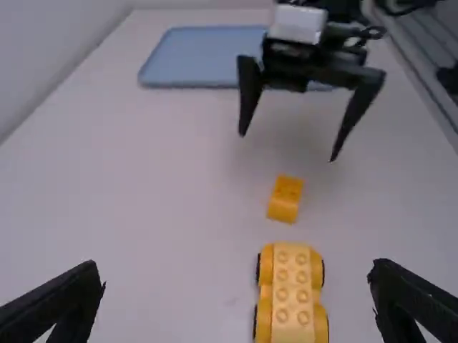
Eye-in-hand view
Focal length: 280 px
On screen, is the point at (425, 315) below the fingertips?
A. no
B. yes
B
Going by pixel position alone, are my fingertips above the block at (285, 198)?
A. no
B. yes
A
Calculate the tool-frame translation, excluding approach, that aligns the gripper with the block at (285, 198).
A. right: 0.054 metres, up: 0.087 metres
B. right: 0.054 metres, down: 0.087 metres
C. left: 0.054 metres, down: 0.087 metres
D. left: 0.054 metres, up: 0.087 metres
B
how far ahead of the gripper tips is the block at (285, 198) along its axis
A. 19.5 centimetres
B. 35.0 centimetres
A
